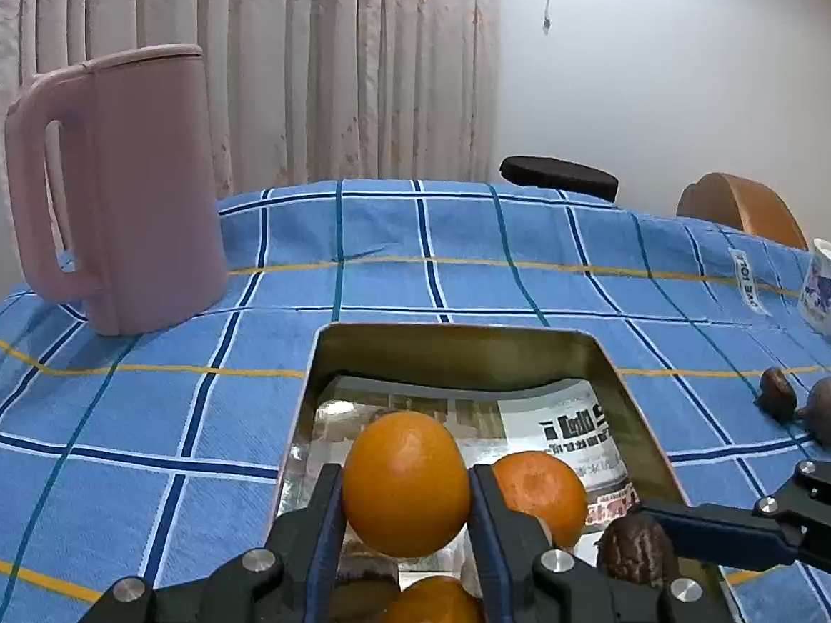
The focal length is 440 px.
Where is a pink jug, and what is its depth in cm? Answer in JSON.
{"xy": [146, 246], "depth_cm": 27.3}
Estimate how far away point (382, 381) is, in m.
0.25
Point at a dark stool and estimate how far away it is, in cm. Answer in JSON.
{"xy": [519, 169], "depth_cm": 194.7}
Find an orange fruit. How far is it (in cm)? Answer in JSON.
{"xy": [404, 472], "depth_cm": 10.3}
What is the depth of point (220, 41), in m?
0.81
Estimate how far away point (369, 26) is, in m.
1.17
